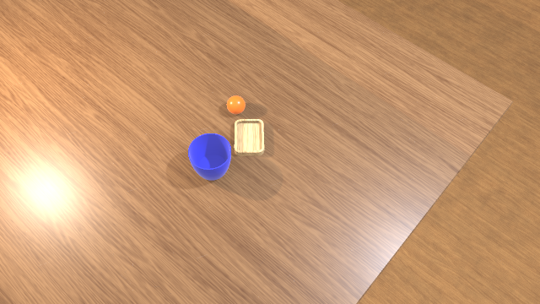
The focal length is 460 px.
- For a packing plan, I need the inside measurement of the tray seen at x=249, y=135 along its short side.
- 5.2 cm.
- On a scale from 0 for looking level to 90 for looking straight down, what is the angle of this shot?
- 58 deg.
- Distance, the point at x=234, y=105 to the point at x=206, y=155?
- 12.3 cm.
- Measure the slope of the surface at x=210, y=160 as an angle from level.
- 1 deg.
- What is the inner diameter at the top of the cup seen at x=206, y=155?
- 7.8 cm.
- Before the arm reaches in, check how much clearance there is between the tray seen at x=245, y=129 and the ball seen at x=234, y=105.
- 1.5 cm.
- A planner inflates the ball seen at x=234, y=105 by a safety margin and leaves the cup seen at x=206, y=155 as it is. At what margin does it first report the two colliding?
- 9.2 cm.
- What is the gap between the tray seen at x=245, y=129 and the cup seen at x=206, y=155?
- 2.1 cm.
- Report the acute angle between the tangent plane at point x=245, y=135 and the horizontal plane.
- 0 deg.
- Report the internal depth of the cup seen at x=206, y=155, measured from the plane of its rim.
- 5.9 cm.
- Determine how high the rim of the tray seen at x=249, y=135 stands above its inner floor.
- 0.9 cm.
